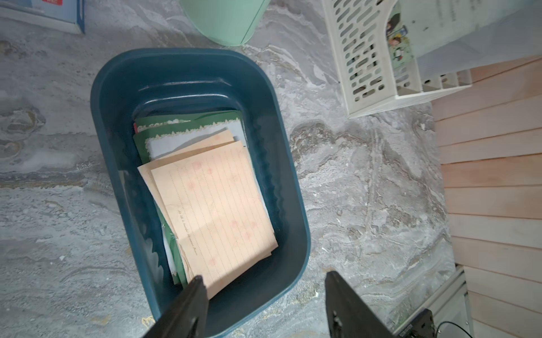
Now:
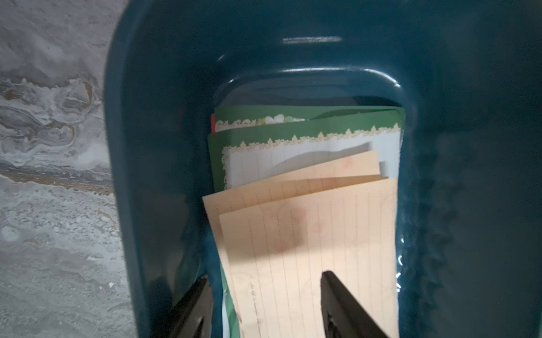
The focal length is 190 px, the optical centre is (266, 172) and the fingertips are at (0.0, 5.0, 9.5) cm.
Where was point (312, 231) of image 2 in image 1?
[207, 173]
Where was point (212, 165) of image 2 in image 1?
[139, 151]
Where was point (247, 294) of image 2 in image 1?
[177, 218]
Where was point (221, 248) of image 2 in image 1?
[155, 192]
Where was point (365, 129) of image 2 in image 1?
[222, 121]
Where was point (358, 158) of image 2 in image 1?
[222, 134]
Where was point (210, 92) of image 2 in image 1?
[130, 112]
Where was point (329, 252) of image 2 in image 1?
[219, 184]
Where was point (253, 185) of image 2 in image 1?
[167, 155]
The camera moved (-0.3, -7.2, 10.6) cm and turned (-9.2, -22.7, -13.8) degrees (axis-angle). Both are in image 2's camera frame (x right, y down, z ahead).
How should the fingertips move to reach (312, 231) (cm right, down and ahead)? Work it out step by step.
In image 1: (207, 173)
Lens distortion: small
With the camera's turn undone = (207, 173) rotated by (9.2, 22.7, 13.8) degrees = (288, 138)
Shift in y = 138 - 231 = -93 px
Pixels from centre = 138 - 172 = -34 px
Depth = (focal length · move down - pixels from centre · move ahead) / shift = (190 · (-7.2) - (-34) · 10.6) / (-93) = (-1368 - (-360.4)) / (-93) = -1007.6 / (-93) = 10.8 cm
Right of the camera ≈ 2.6 cm
Down from the camera ≈ 3.2 cm
Offset = (right, down, depth) - fingertips = (2.6, 3.2, 10.8) - (0.0, 5.0, 9.5) = (2.6, -1.8, 1.3) cm
Between the fingers? no
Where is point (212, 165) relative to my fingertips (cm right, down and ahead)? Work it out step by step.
In image 1: (139, 151)
Lens distortion: small
With the camera's turn undone = (139, 151) rotated by (9.2, 22.7, 13.8) degrees = (236, 107)
Shift in y = 107 - 165 = -58 px
Pixels from centre = 107 - 172 = -65 px
Depth = (focal length · move down - pixels from centre · move ahead) / shift = (190 · (-7.2) - (-65) · 10.6) / (-58) = (-1368 - (-689)) / (-58) = -679 / (-58) = 11.7 cm
Right of the camera = (x - centre x) · depth / focal length = (212 - 266) · 11.7 / 190 = -3.3 cm
Down from the camera = (y - centre y) · depth / focal length = (165 - 172) · 11.7 / 190 = -0.4 cm
Offset = (right, down, depth) - fingertips = (-3.3, -0.4, 11.7) - (0.0, 5.0, 9.5) = (-3.3, -5.4, 2.2) cm
Between the fingers? no
